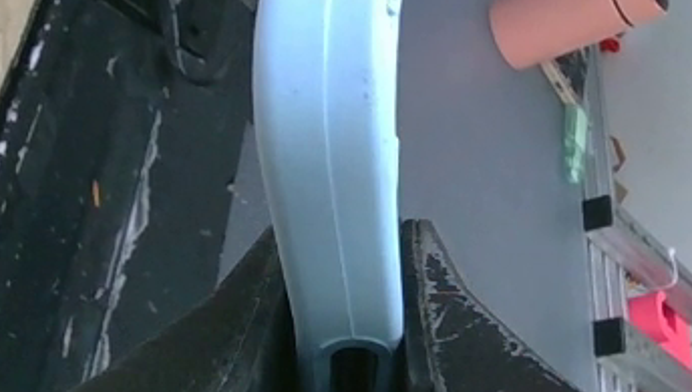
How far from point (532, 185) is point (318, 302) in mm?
621

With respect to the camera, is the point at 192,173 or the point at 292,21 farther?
the point at 192,173

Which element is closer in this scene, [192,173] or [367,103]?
[367,103]

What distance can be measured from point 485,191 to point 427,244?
507 millimetres

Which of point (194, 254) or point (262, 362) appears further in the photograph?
point (194, 254)

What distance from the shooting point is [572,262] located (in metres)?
0.715

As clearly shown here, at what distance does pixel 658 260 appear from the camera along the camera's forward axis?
81.4 centimetres

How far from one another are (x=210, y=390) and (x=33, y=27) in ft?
1.032

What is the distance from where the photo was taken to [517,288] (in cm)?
62.7

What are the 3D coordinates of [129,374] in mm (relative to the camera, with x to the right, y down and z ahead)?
(-20, 17, 86)

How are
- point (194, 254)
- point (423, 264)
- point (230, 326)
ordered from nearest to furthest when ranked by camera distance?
point (230, 326) < point (423, 264) < point (194, 254)

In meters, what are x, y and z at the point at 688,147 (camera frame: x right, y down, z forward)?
(1.069, -0.150, 2.626)

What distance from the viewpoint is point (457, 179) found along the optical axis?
598 millimetres

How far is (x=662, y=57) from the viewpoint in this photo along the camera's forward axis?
284.3 cm

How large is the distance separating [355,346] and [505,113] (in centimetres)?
61.5

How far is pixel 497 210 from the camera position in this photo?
63.1cm

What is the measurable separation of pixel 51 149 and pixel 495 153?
38.5 centimetres

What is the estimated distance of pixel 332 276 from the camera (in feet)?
0.280

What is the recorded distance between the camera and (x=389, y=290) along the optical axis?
87 mm

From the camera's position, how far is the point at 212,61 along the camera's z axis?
423 mm

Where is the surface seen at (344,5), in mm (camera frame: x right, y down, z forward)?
(0, -16, 70)

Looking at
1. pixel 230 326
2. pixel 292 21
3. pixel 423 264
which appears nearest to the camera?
pixel 292 21

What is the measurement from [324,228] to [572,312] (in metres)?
0.641
